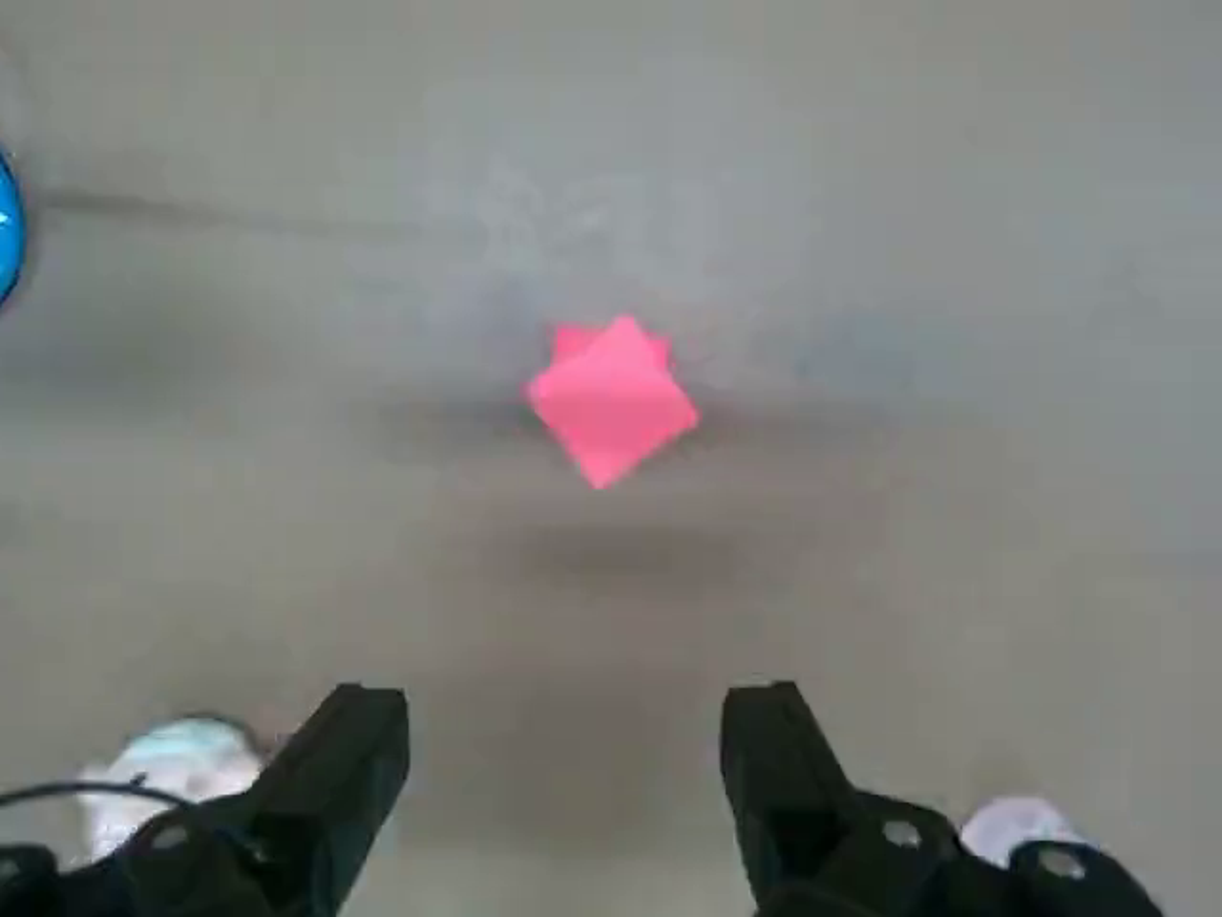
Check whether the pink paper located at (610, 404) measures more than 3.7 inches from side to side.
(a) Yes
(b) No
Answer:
b
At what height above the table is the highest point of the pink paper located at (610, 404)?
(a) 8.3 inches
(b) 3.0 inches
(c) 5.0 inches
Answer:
c
